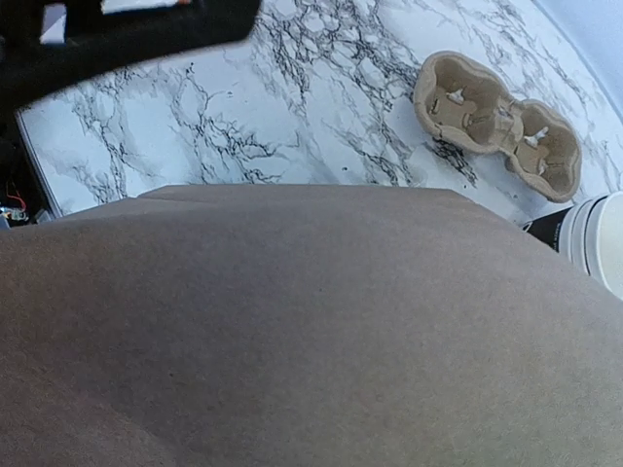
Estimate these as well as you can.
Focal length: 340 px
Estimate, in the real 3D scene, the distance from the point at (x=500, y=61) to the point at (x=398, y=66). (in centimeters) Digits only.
15

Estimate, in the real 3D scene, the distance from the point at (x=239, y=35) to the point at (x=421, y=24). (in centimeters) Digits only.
37

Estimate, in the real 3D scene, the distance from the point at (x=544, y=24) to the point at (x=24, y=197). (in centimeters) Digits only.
74

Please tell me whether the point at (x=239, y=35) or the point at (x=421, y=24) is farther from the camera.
point at (x=421, y=24)

